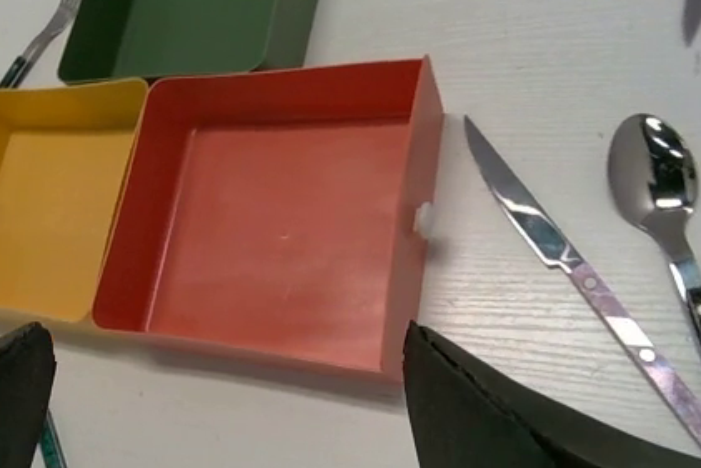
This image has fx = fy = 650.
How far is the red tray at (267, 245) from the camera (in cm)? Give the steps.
Real size ≈ 18.5 cm
Edges: (248, 359), (290, 71)
Apparent size = √((290 − 248)² + (359 − 71)²) = 291 px
Depth = focal length × real size ÷ apparent size = 650 × 18.5 ÷ 291 = 41.3 cm
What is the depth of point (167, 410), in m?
0.45
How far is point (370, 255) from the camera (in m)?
0.42
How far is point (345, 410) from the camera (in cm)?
39.5
